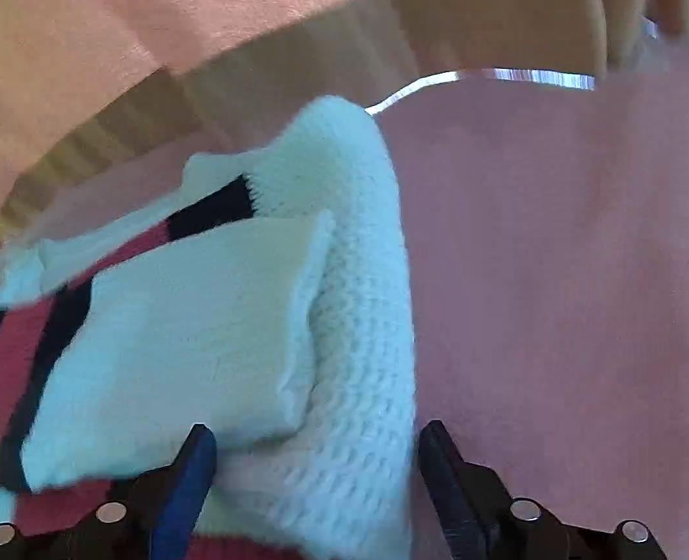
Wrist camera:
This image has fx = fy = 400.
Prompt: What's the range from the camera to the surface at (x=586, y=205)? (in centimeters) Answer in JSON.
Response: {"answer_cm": 15.9}

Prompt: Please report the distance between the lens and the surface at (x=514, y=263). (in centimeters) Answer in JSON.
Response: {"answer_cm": 15.6}

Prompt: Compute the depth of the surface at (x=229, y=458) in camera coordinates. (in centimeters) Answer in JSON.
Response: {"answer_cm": 10.9}

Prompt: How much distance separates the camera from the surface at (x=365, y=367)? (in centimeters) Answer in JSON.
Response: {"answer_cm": 11.9}

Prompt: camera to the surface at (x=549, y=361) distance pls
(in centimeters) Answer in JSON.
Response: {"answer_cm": 12.9}

